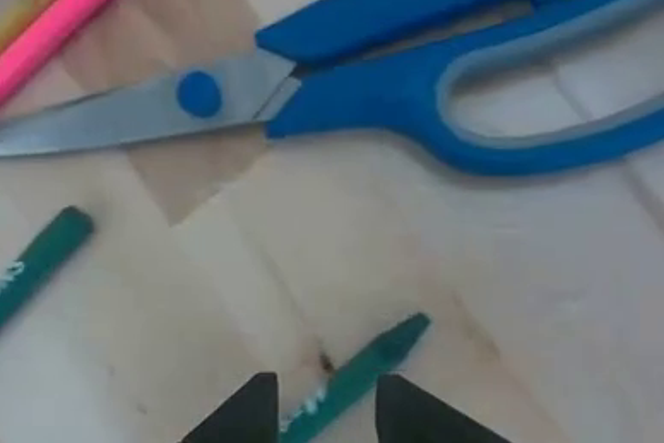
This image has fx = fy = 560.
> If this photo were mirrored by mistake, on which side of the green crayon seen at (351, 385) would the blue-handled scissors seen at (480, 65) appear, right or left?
Left
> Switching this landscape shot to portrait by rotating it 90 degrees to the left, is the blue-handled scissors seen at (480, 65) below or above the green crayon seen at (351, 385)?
Above
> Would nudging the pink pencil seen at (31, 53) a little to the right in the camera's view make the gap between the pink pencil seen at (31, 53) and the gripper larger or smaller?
Smaller
